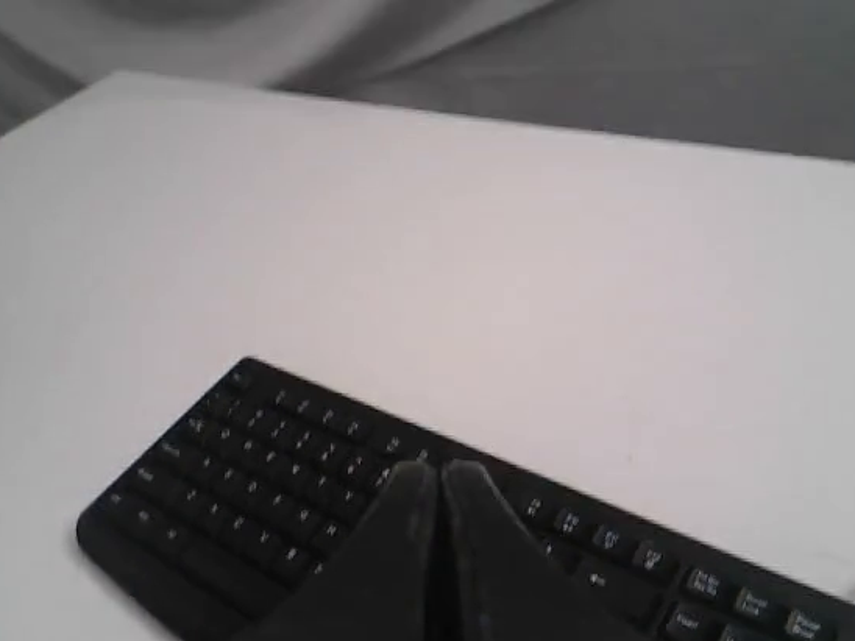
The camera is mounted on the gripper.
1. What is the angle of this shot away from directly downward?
approx. 51 degrees
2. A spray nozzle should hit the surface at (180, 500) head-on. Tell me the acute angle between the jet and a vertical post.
approx. 4 degrees
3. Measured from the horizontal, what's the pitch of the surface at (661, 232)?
approx. 0 degrees
